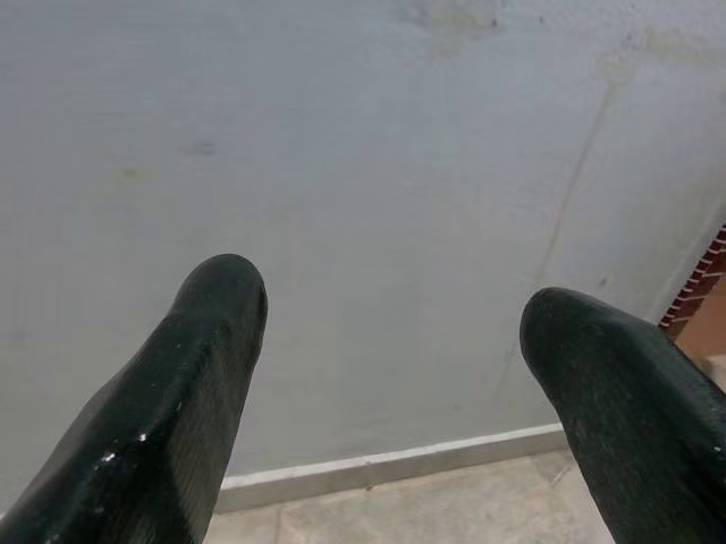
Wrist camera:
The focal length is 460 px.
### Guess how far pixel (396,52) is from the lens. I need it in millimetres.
477 mm

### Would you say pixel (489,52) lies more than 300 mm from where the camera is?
yep

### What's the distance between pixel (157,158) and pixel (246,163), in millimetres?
91 mm

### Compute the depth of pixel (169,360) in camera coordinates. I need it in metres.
0.064 m

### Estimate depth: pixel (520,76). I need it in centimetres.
52.8 cm

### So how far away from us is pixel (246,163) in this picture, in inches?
19.8 in

